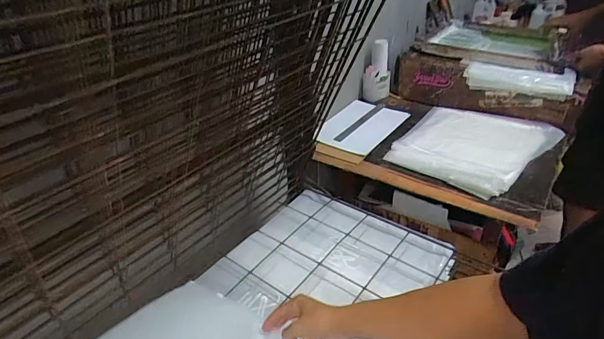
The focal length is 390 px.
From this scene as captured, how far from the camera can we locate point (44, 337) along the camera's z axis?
0.584m

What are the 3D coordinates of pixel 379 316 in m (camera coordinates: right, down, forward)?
(0.103, 0.195, 0.519)

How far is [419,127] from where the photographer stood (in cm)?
126.8

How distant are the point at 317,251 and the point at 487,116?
775 millimetres

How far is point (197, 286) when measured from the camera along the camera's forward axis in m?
0.725

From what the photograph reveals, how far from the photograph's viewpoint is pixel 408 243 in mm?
840

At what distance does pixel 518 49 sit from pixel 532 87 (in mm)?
234

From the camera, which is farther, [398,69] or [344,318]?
[398,69]

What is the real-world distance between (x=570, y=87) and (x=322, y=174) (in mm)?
808

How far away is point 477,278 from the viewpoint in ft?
1.484

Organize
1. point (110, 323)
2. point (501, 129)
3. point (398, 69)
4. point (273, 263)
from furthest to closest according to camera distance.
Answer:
point (398, 69) → point (501, 129) → point (273, 263) → point (110, 323)

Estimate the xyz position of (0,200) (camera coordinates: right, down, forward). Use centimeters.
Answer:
(-39.6, 4.1, 51.5)

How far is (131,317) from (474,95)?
1168 mm

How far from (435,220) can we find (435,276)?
51.6 centimetres

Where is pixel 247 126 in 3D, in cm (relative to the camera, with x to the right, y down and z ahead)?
(-11.2, -8.8, 80.2)

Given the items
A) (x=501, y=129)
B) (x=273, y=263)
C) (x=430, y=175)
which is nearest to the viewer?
(x=273, y=263)

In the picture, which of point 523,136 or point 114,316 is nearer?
point 114,316

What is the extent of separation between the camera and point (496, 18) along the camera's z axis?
72.66 inches

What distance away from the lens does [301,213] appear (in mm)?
936

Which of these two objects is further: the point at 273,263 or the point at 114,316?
the point at 273,263

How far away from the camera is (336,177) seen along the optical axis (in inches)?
58.09

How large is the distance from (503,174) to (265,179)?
618 millimetres

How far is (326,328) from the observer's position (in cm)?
54.0
